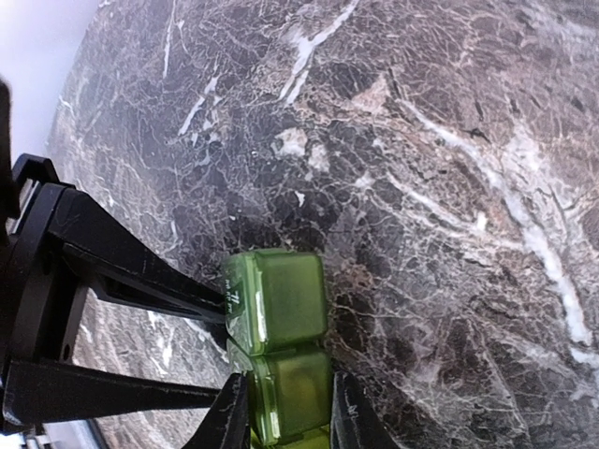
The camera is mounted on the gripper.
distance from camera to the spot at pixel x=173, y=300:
0.11m.
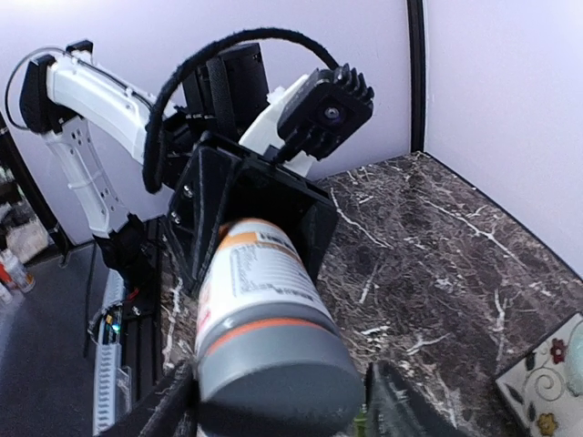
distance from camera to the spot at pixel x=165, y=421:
0.07m.
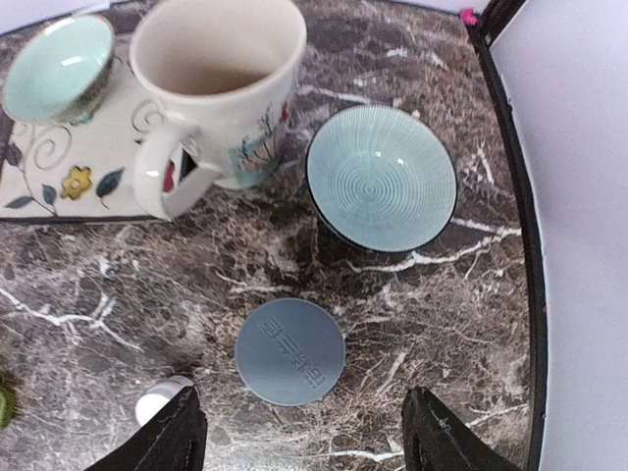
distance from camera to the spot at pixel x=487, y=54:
0.39m.
